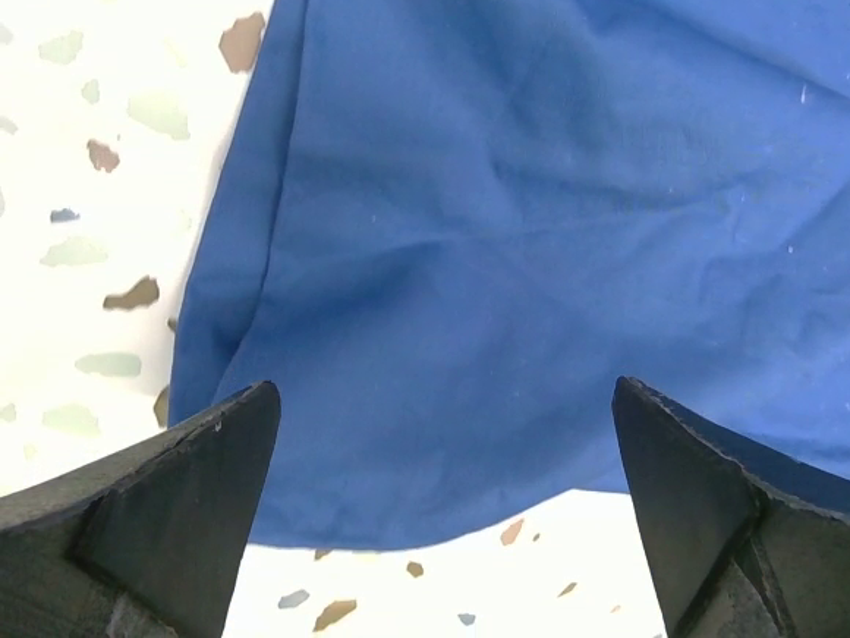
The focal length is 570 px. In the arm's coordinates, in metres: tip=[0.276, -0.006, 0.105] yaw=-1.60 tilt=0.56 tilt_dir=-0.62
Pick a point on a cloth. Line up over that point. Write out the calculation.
Cloth: pixel (586, 198)
Where the gripper would land: (379, 268)
Error right in the picture ≈ 0.092 m
Error up in the picture ≈ 0.022 m
Picture right, in the arm's axes = (cos(yaw), sin(yaw)) = (cos(-1.60), sin(-1.60)) = (-0.029, -1.000)
Picture up, in the arm's axes = (-sin(yaw), cos(yaw)) = (1.000, -0.029)
Move = error right × picture right + error up × picture up = 0.092 × (-0.029, -1.000) + 0.022 × (1.000, -0.029) = (0.019, -0.093) m
Goal = tip + move = (0.276, -0.006) + (0.019, -0.093) = (0.295, -0.099) m
Length of the move = √(0.019² + (-0.093)²) = 0.095 m
Lined up before the move (within 0.02 m)? 0.095 ≥ 0.02, so no
